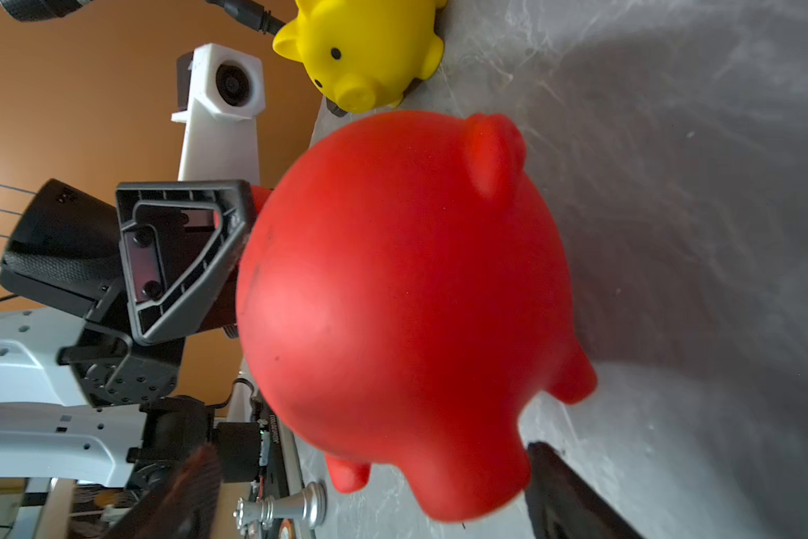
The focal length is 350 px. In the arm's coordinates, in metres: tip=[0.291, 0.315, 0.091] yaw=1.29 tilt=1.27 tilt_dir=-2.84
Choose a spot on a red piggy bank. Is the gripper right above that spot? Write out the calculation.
Red piggy bank: pixel (404, 303)
Where the gripper would land: (372, 463)
Error right in the image ≈ 0.036 m
Error up in the image ≈ 0.029 m
Image right, in the arm's axes = (cos(yaw), sin(yaw)) = (cos(1.29), sin(1.29)) = (0.277, 0.961)
Image up, in the arm's axes = (-sin(yaw), cos(yaw)) = (-0.961, 0.277)
Move = error right × image right + error up × image up = 0.036 × (0.277, 0.961) + 0.029 × (-0.961, 0.277) = (-0.018, 0.043) m
New position = tip + move = (0.291, 0.315) + (-0.018, 0.043) = (0.273, 0.358) m
Length of the move = √((-0.018)² + 0.043²) = 0.047 m
Lined up (within 0.02 m)? 0.047 ≥ 0.02, so no
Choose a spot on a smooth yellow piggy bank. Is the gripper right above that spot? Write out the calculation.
Smooth yellow piggy bank: pixel (366, 44)
Where the gripper would land: (372, 463)
Error right in the image ≈ -0.043 m
Error up in the image ≈ 0.232 m
Image right, in the arm's axes = (cos(yaw), sin(yaw)) = (cos(1.29), sin(1.29)) = (0.277, 0.961)
Image up, in the arm's axes = (-sin(yaw), cos(yaw)) = (-0.961, 0.277)
Move = error right × image right + error up × image up = -0.043 × (0.277, 0.961) + 0.232 × (-0.961, 0.277) = (-0.235, 0.023) m
New position = tip + move = (0.291, 0.315) + (-0.235, 0.023) = (0.056, 0.338) m
Length of the move = √((-0.235)² + 0.023²) = 0.236 m
Lined up (within 0.02 m)? 0.236 ≥ 0.02, so no
